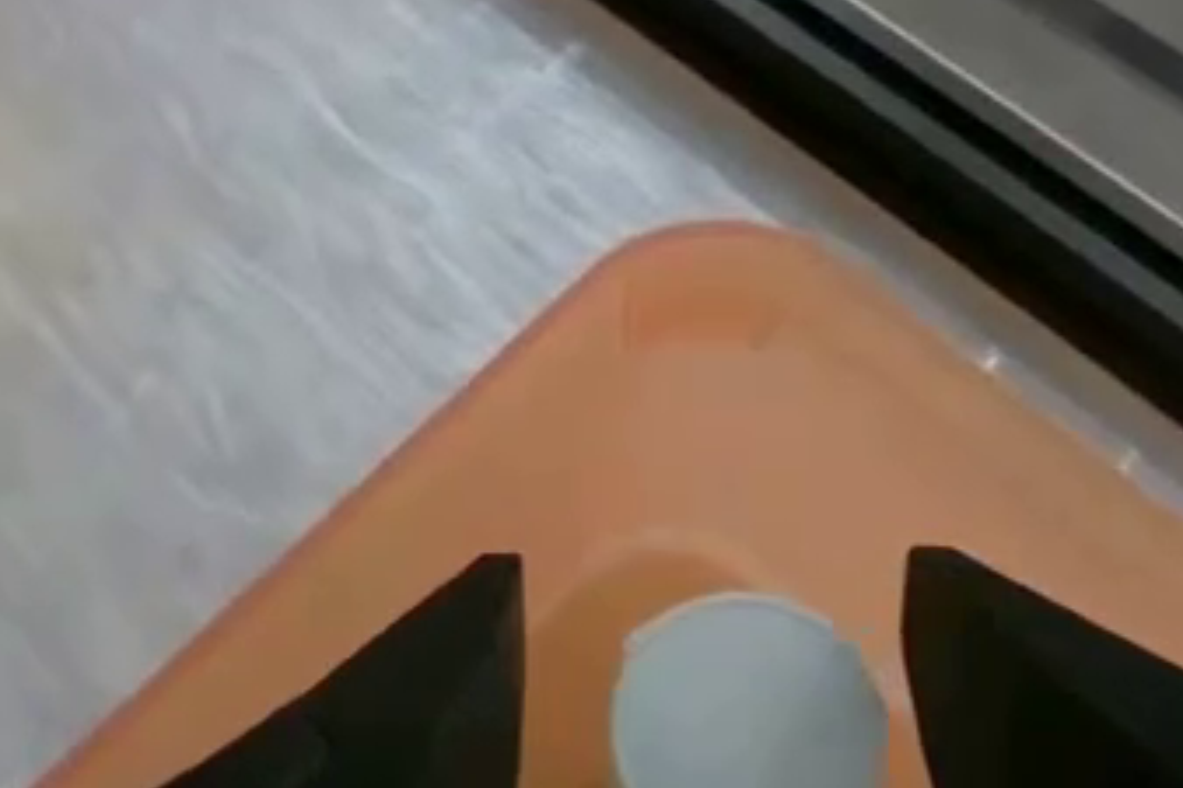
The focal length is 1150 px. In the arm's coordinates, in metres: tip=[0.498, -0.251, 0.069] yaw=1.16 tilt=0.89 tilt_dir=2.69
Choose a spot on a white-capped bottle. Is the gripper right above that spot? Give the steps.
White-capped bottle: at (743, 740)
Spot straight below the gripper: (734, 637)
Gap right in the picture ≈ 0.001 m
Gap up in the picture ≈ -0.009 m
Picture right, in the arm's axes = (cos(yaw), sin(yaw)) = (cos(1.16), sin(1.16)) = (0.399, 0.917)
Picture up, in the arm's axes = (-sin(yaw), cos(yaw)) = (-0.917, 0.399)
Move = gap right × picture right + gap up × picture up = 0.001 × (0.399, 0.917) + (-0.009) × (-0.917, 0.399) = (0.009, -0.003) m
New position = tip + move = (0.498, -0.251) + (0.009, -0.003) = (0.507, -0.254) m
Distance to move = √(0.009² + (-0.003)²) = 0.009 m
Lined up (within 0.02 m)? 0.009 < 0.02, so yes
